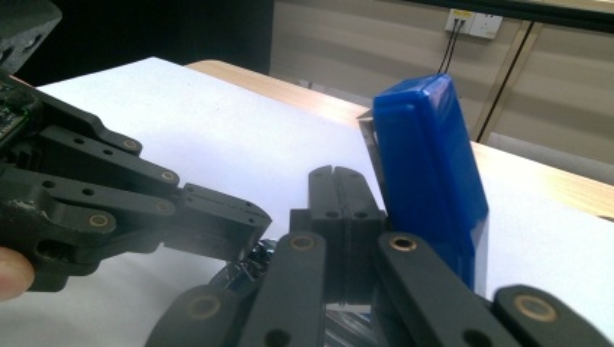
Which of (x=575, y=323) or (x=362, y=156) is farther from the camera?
(x=362, y=156)

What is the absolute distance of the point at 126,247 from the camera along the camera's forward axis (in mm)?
103

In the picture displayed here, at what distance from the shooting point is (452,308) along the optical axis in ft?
0.161

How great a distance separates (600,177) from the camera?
3.828ft

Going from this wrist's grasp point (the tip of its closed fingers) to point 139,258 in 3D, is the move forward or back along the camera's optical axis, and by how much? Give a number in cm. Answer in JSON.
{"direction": "forward", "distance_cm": 6.3}

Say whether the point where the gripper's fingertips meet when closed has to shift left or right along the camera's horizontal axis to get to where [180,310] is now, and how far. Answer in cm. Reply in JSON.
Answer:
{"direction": "left", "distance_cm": 3.0}

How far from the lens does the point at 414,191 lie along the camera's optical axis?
76 mm

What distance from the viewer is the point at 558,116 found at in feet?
3.757

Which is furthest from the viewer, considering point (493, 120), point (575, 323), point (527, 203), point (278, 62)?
point (278, 62)

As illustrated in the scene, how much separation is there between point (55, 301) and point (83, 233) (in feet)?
0.330

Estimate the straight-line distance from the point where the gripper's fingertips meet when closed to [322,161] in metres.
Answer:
0.153

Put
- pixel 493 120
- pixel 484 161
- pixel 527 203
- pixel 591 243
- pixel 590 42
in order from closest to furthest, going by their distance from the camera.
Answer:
1. pixel 591 243
2. pixel 527 203
3. pixel 484 161
4. pixel 590 42
5. pixel 493 120

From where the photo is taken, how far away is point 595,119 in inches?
43.16

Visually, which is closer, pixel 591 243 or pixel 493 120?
pixel 591 243

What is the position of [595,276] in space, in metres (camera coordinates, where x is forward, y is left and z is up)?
(0.187, -0.173, -0.062)

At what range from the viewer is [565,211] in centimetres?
23.4

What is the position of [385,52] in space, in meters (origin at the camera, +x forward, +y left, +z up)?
(1.303, -0.329, 0.499)

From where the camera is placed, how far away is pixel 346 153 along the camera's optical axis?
0.906 feet

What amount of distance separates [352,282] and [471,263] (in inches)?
1.13

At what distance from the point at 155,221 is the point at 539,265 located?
21.6 cm

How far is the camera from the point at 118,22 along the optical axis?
0.720 m

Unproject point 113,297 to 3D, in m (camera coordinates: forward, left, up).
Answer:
(0.156, 0.096, -0.062)

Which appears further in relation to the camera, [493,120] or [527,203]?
[493,120]

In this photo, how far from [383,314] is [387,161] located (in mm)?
35

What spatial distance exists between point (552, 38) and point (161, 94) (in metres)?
1.264

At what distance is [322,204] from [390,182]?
1.9 cm

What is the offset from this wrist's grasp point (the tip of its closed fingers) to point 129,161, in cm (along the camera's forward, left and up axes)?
(1.3, 8.0, 1.1)
